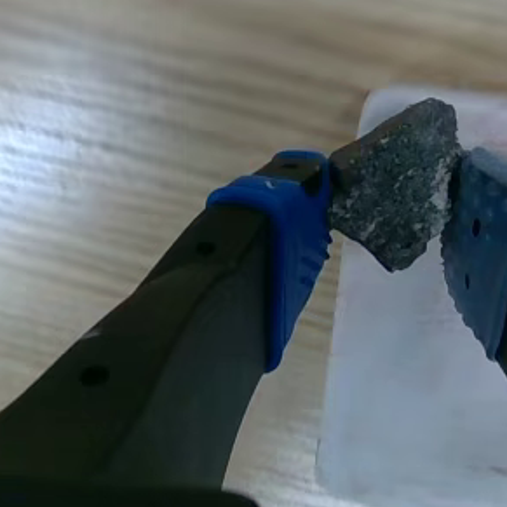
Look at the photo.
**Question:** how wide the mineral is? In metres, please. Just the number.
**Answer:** 0.023

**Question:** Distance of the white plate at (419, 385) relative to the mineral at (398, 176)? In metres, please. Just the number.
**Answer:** 0.051

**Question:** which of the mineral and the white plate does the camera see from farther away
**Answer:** white plate

